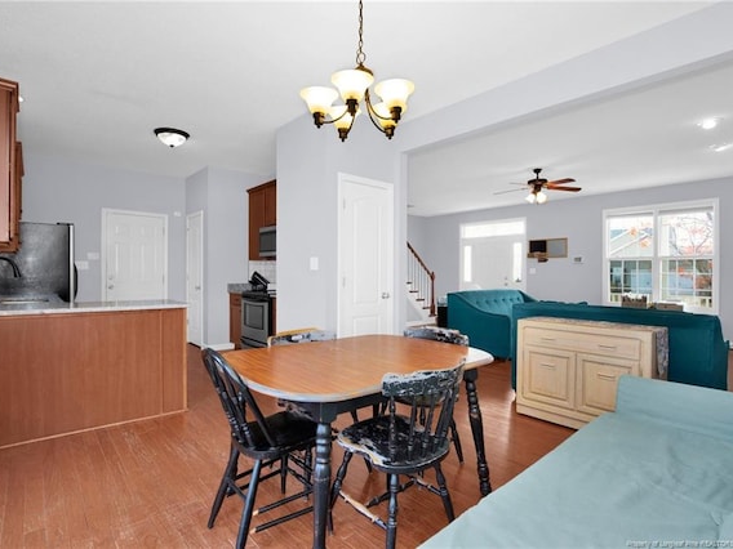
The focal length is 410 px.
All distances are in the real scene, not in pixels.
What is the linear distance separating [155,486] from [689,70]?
12.5 ft

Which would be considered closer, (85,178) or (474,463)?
(474,463)

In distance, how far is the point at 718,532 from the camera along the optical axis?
1256mm

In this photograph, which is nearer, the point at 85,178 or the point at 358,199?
the point at 358,199

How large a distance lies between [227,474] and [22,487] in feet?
4.19

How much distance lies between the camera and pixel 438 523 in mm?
1930

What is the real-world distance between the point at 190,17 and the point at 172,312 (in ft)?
6.97

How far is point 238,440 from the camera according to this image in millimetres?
1774

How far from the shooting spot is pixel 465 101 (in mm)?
3474

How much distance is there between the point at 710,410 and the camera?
200cm

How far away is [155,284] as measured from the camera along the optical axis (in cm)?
614

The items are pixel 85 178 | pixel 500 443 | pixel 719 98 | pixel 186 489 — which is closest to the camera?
pixel 186 489

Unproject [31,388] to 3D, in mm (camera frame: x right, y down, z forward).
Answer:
(-2281, 777, 2722)

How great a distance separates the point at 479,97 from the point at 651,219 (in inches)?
217

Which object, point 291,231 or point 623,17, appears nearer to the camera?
point 623,17

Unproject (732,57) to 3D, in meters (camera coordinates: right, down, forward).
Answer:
(2.00, -1.19, 2.32)

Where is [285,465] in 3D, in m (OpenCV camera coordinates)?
(-0.41, 0.98, 2.08)

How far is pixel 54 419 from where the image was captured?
9.22 feet

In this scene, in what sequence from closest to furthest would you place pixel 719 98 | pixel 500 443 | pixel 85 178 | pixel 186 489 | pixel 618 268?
pixel 186 489
pixel 500 443
pixel 719 98
pixel 85 178
pixel 618 268

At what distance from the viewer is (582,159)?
5442mm

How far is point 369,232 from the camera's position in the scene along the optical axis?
3933 mm

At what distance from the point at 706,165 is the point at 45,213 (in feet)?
29.1

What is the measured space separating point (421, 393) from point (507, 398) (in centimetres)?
271
